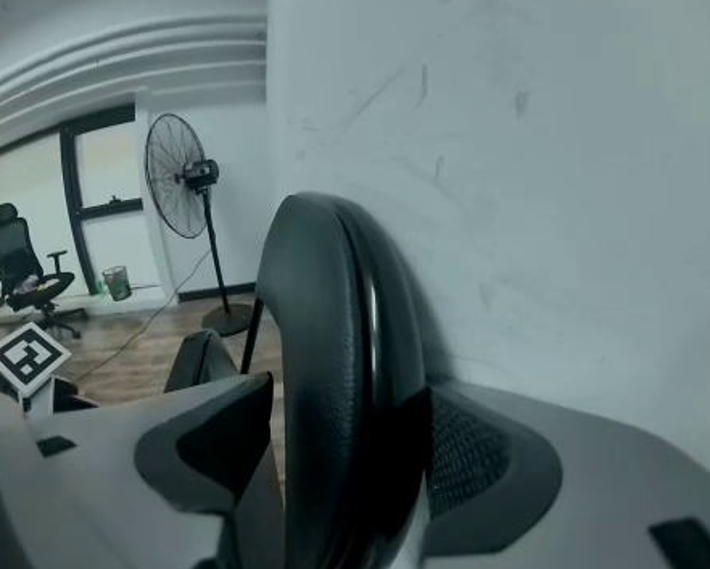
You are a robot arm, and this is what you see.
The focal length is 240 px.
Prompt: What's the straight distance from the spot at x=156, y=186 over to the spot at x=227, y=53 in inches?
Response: 50.7 in

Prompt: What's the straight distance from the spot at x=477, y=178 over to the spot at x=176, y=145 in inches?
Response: 64.5 in

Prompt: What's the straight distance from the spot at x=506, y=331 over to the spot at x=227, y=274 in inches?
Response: 85.9 in

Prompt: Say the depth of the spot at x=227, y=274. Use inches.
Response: 75.9 in

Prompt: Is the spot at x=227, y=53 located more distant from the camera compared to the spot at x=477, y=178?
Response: yes

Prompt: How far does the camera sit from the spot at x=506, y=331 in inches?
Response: 2.6 in

